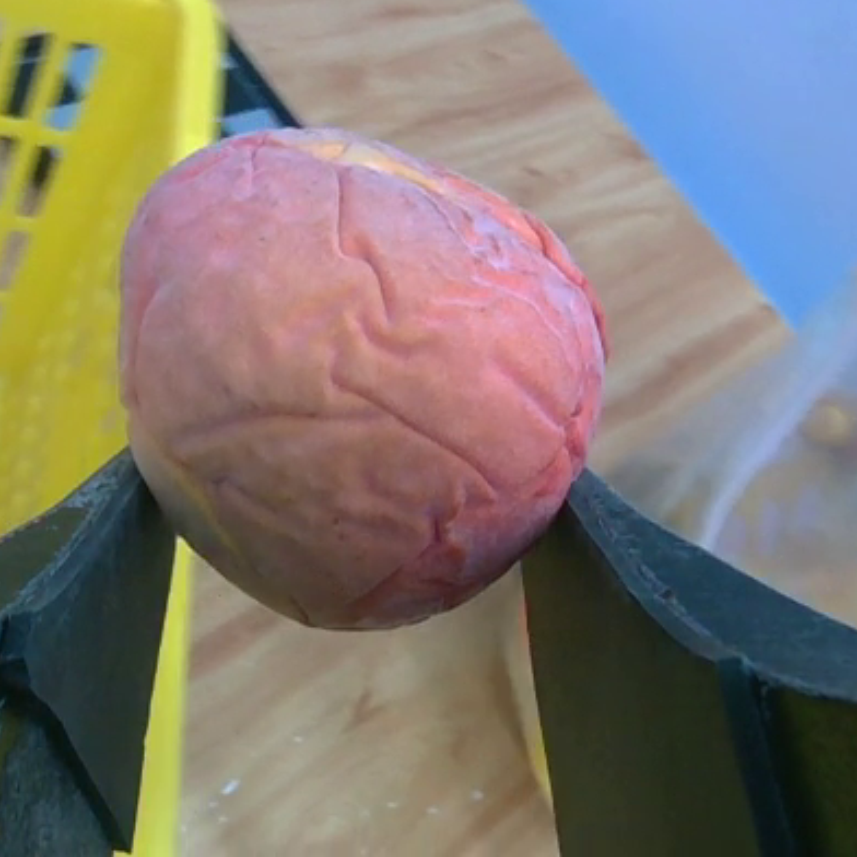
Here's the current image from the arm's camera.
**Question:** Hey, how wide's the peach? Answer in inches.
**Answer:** 2.4 in

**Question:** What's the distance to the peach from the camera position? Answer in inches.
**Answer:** 4.0 in

